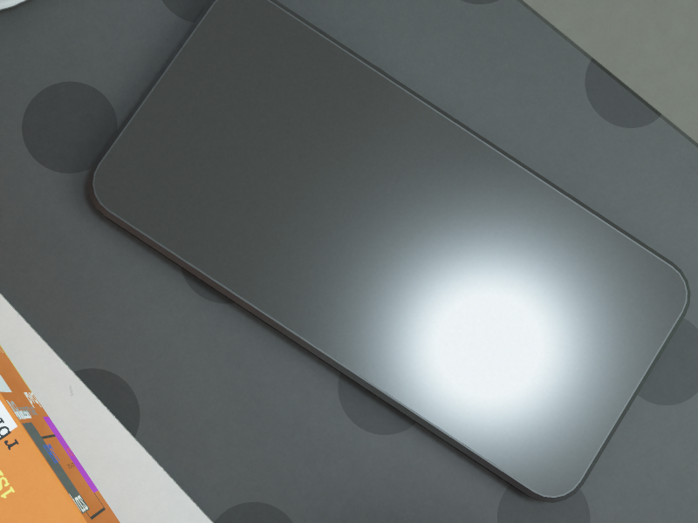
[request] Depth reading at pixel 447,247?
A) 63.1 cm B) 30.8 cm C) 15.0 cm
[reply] B) 30.8 cm
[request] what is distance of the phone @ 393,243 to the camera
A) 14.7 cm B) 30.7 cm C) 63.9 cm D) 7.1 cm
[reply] B) 30.7 cm
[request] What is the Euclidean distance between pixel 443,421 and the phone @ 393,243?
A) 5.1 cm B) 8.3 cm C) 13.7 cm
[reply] A) 5.1 cm
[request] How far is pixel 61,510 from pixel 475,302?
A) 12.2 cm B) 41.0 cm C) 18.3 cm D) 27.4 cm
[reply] A) 12.2 cm
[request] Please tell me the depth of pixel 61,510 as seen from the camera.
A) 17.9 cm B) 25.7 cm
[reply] B) 25.7 cm
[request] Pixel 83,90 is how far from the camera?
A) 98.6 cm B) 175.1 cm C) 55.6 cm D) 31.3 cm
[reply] D) 31.3 cm
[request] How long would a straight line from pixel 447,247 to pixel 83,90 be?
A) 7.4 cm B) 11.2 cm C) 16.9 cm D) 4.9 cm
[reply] B) 11.2 cm
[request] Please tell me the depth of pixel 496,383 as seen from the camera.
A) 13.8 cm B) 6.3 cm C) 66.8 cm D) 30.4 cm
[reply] D) 30.4 cm
